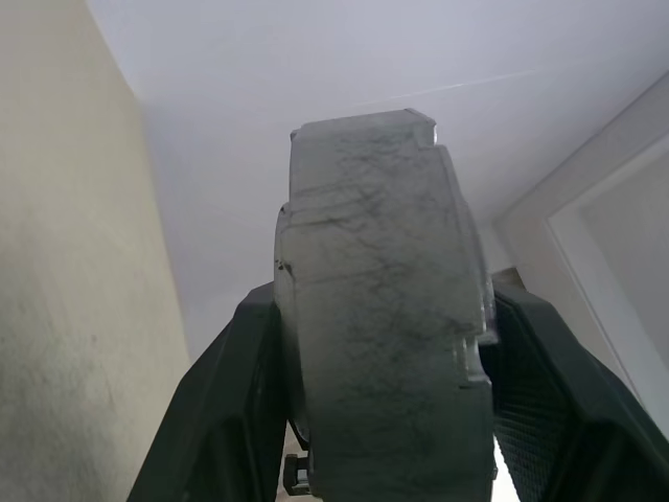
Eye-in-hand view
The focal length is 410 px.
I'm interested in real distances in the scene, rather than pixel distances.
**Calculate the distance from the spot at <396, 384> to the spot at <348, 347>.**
10 millimetres.

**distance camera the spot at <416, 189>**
79 millimetres.

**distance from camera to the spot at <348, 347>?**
68 millimetres.

